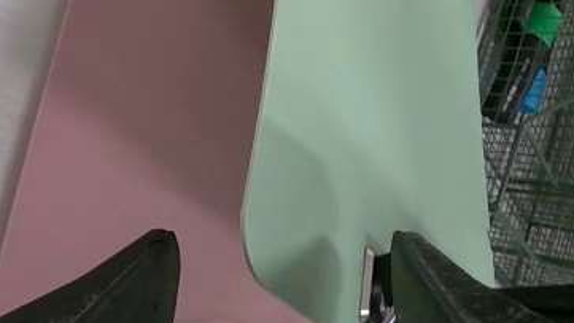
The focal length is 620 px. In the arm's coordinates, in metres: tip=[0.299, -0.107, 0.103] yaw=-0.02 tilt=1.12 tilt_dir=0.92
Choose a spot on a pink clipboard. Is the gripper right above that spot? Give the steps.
Pink clipboard: pixel (142, 134)
Going straight down, the gripper lands at: (283, 242)
Offset right in the image: about 0.027 m, after correcting for the viewing angle (in raw pixels, the point is left of the landing spot)
Offset up in the image: about 0.026 m
Image right, in the arm's axes = (cos(yaw), sin(yaw)) = (cos(-0.02), sin(-0.02)) = (1.000, -0.020)
Image up, in the arm's axes = (-sin(yaw), cos(yaw)) = (0.020, 1.000)
Move = offset right * image right + offset up * image up = 0.027 * (1.000, -0.020) + 0.026 * (0.020, 1.000) = (0.028, 0.025) m
New position = tip + move = (0.299, -0.107) + (0.028, 0.025) = (0.327, -0.082) m
Distance to move = sqrt(0.028^2 + 0.025^2) = 0.038 m
Lined up (within 0.02 m)? 0.038 >= 0.02, so no
